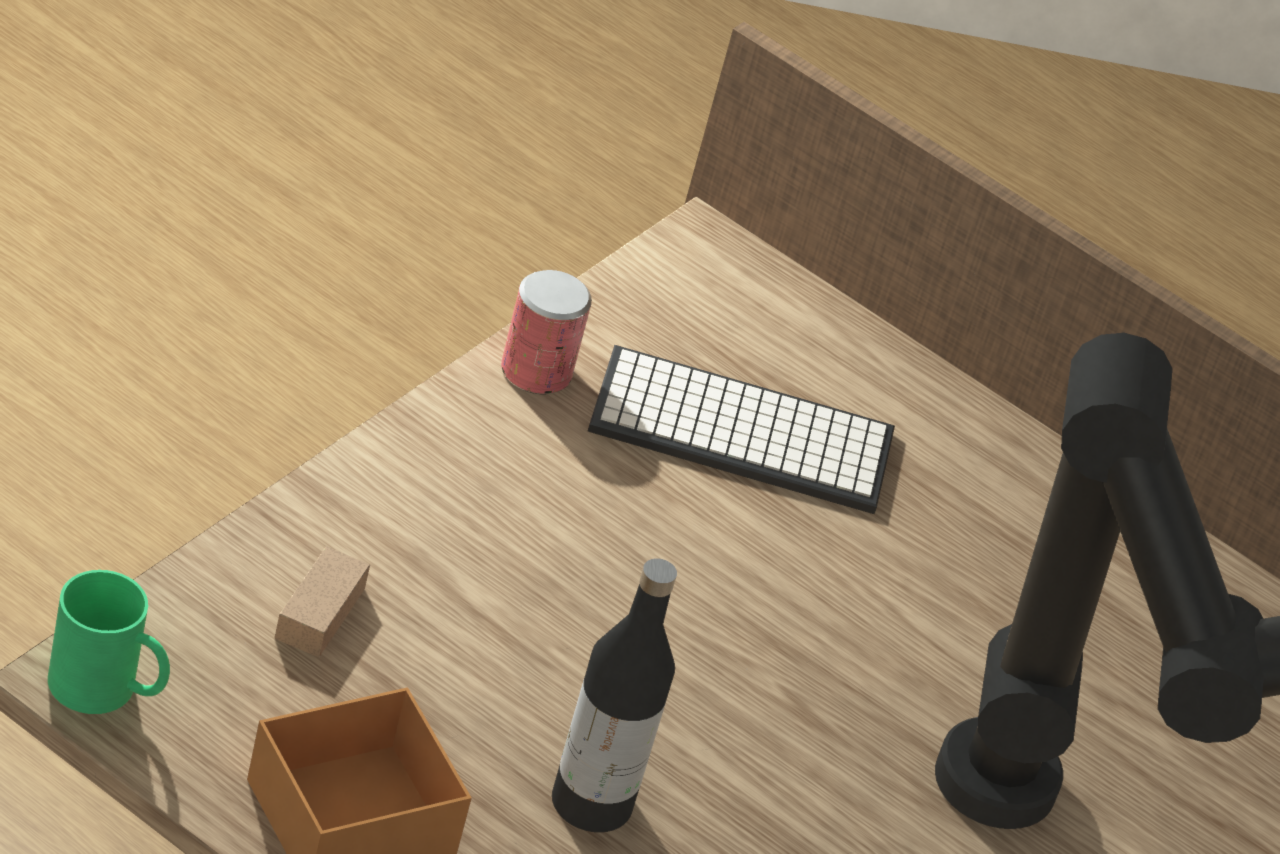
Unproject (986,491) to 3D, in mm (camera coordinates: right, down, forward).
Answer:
(354, 66, 4063)

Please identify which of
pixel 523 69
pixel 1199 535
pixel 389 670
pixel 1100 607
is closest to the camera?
pixel 1199 535

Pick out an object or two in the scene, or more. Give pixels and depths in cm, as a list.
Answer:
- bottle [618, 711]: 350.3 cm
- mug [101, 643]: 352.8 cm

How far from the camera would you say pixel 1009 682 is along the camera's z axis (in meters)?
3.624

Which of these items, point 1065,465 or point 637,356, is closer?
point 1065,465

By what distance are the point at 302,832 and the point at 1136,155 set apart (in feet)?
9.035

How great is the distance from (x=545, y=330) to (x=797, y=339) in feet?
1.097

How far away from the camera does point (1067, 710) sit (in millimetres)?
3617

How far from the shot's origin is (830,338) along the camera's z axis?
419.1cm

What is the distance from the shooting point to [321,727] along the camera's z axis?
3561mm

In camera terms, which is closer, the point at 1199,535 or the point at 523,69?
the point at 1199,535

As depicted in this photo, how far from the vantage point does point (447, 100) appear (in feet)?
18.586

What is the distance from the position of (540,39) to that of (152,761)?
2.433 metres

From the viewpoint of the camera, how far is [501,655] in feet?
12.301

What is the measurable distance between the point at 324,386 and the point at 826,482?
4.331ft

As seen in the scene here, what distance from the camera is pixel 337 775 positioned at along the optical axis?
11.783ft

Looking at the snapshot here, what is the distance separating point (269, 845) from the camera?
3518 mm

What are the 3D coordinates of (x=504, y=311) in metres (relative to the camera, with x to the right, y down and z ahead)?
(-0.183, -0.156, 5.353)
